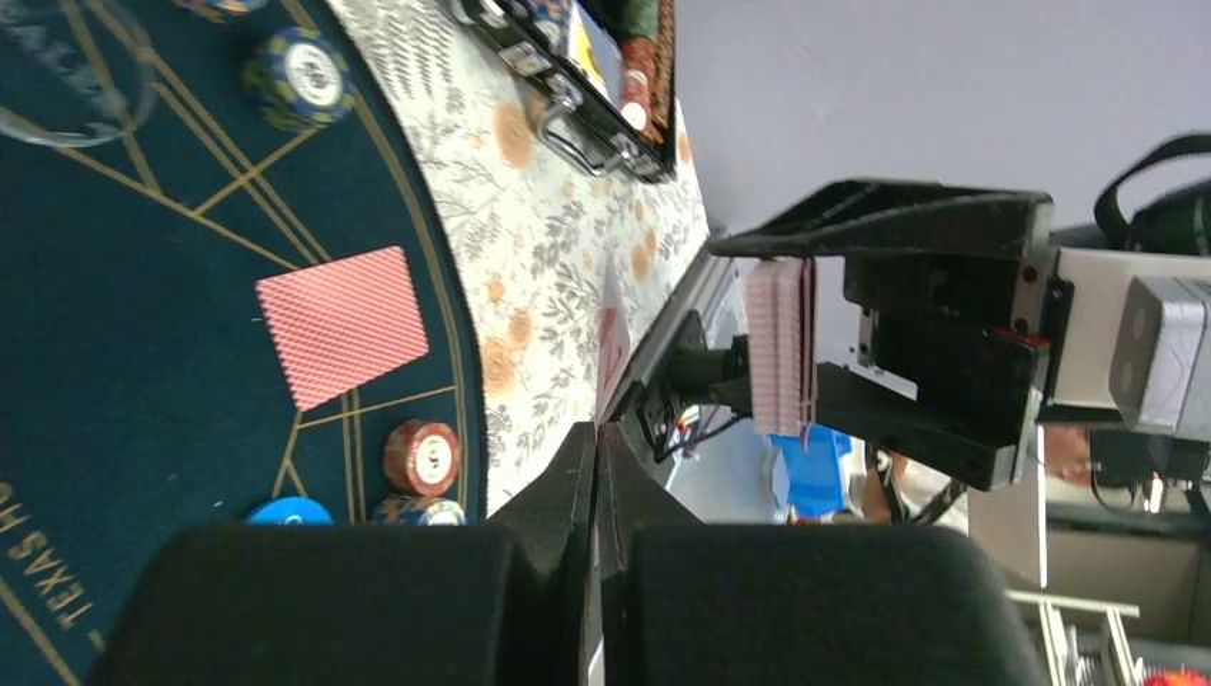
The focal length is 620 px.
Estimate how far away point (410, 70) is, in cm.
36.2
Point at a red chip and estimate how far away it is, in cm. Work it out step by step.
Pixel: (421, 443)
Edges: (421, 420), (421, 495)
Span in the image = 495 - 420 = 75 px
True span: about 3.9 cm
Depth = focal length * true span / span in the image = 620 * 3.9 / 75 = 32.2 cm
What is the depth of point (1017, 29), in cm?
64.7
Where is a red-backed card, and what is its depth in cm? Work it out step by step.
Pixel: (339, 306)
Edges: (326, 263), (366, 381)
Span in the image = sqrt((366 - 326)^2 + (381 - 263)^2) = 125 px
True span: about 6.2 cm
Depth = focal length * true span / span in the image = 620 * 6.2 / 125 = 30.8 cm
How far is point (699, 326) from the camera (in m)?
0.761
